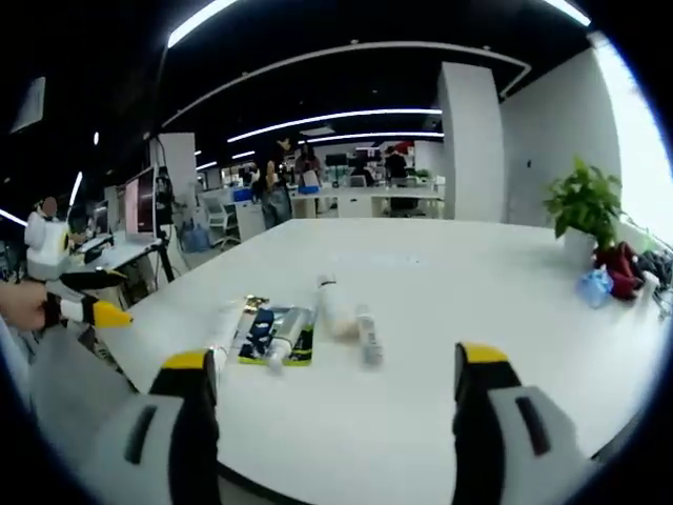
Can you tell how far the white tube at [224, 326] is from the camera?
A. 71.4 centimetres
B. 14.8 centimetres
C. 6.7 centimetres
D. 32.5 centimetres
D

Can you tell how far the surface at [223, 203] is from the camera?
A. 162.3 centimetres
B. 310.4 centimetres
B

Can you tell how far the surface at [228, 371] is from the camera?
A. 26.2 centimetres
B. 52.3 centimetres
A

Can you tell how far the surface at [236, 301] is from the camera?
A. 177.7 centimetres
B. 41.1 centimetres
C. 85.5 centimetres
B

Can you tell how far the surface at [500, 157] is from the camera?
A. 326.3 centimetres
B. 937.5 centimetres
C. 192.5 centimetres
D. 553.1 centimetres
C

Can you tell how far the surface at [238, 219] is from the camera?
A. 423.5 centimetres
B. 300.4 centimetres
B

